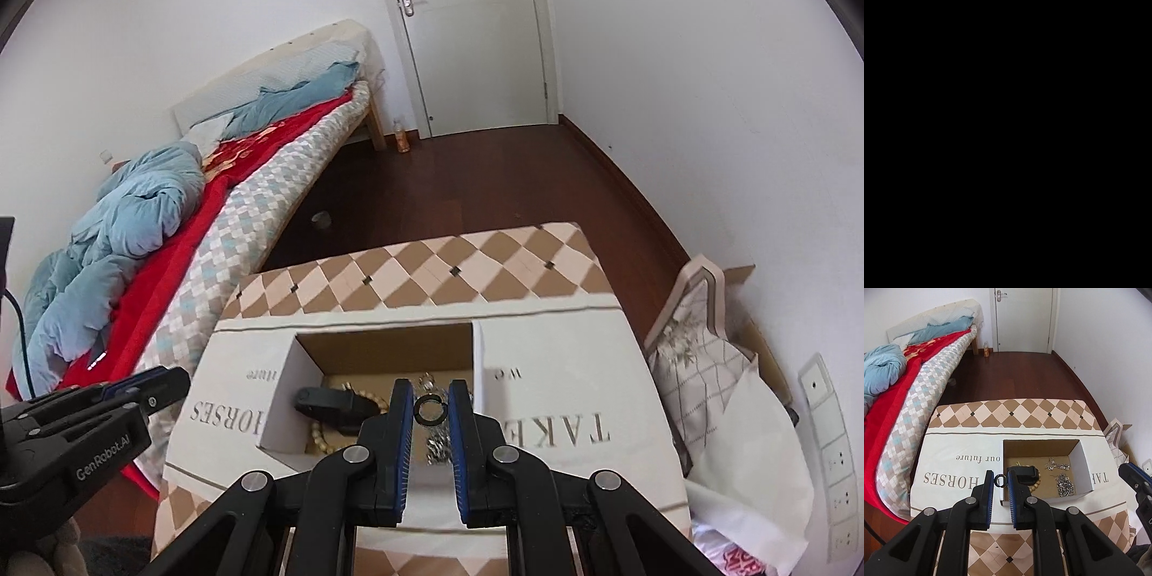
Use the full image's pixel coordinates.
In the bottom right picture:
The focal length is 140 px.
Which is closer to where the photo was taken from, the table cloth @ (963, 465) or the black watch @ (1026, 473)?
The black watch.
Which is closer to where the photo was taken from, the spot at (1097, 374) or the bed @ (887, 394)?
The bed @ (887, 394).
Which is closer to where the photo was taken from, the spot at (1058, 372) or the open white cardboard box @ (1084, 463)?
The open white cardboard box @ (1084, 463).
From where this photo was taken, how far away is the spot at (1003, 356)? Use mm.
Roughly 1763 millimetres.
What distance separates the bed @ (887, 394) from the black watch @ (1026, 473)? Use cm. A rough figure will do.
Roughly 67 centimetres.
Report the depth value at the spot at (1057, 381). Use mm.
Roughly 1361 millimetres.
